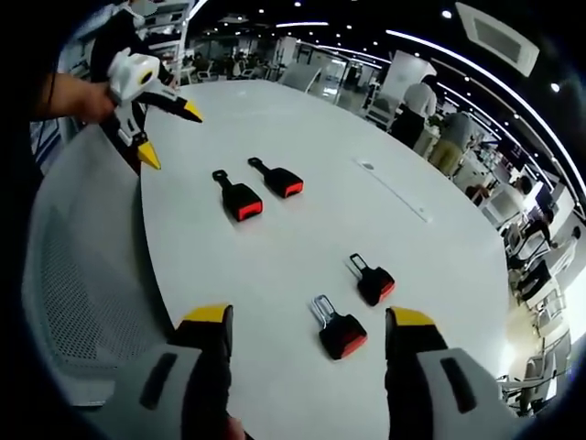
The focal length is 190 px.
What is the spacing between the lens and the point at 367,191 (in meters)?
0.466

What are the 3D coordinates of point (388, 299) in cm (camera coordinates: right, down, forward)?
(14.4, 12.1, 27.2)

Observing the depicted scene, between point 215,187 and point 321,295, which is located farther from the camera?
point 215,187

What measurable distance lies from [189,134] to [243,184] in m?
0.356

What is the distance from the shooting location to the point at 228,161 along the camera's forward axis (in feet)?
1.389

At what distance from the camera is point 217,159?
424mm

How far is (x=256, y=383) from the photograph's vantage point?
16.1 cm

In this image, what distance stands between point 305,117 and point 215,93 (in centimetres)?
63.8

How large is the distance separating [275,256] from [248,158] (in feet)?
0.926

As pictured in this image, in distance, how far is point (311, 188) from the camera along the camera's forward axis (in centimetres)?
41.8

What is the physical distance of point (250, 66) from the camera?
379.7 centimetres

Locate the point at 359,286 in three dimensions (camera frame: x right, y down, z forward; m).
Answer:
(0.090, 0.093, 0.271)

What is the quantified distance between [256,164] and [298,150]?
15.6 cm

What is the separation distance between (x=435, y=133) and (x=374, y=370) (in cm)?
309.1

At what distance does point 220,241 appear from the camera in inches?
11.00

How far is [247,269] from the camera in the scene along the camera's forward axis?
26.0 centimetres

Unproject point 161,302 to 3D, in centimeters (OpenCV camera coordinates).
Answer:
(-18.8, 10.7, 19.8)

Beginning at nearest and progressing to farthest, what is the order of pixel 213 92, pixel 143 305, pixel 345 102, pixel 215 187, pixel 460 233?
1. pixel 143 305
2. pixel 215 187
3. pixel 460 233
4. pixel 213 92
5. pixel 345 102

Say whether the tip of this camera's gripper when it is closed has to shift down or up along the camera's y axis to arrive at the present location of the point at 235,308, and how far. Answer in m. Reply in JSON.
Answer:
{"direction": "down", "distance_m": 0.045}

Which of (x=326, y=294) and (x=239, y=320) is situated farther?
(x=326, y=294)

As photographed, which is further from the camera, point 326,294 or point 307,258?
point 307,258

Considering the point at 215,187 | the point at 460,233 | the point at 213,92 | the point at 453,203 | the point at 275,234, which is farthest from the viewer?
the point at 213,92

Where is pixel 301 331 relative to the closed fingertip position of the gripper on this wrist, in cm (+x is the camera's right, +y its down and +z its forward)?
(-0.1, 7.3, 9.2)

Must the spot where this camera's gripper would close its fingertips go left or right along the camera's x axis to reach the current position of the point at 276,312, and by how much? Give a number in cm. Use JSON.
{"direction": "left", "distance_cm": 3.4}

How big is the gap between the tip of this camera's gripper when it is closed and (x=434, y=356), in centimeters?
9.1

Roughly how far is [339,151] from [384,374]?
60.0 cm

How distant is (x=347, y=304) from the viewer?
25.4cm
